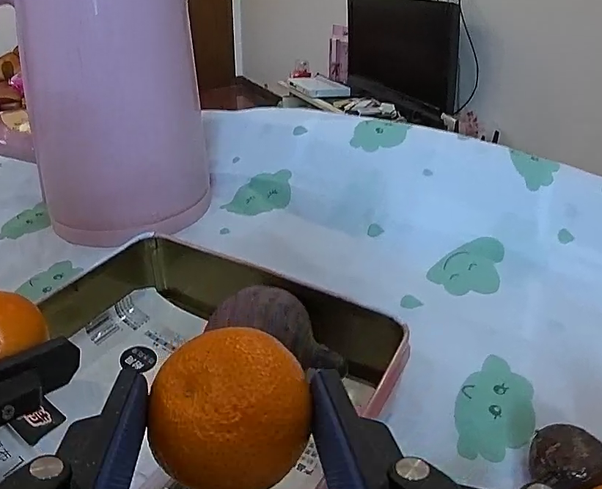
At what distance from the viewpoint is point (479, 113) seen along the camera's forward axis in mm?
1628

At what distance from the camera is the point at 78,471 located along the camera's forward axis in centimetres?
6.9

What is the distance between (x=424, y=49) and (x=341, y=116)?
148.7cm

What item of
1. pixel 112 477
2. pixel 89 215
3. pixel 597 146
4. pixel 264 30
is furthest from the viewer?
pixel 264 30

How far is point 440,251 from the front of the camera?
31.2 centimetres

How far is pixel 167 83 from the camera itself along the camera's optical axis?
0.937 ft

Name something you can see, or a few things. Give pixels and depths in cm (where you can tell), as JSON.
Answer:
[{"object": "paper-lined tray", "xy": [389, 362]}, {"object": "pink kettle", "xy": [111, 83], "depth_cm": 26.2}, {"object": "counter", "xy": [477, 215], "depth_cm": 32.1}]

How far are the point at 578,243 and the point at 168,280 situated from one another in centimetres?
28.8

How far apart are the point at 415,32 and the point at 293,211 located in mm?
1625

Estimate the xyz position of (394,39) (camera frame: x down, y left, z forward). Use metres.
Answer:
(-0.880, -0.433, 1.790)

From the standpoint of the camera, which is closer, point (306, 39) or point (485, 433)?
point (485, 433)

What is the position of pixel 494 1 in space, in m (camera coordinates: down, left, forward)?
(-0.892, -0.753, 1.393)

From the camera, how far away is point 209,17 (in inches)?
151.13

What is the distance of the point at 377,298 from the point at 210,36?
426.5 cm

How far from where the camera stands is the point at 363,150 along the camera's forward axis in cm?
36.2

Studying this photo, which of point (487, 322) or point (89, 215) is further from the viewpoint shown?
point (89, 215)

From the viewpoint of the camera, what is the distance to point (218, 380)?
104 millimetres

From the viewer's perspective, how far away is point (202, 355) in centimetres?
11.1
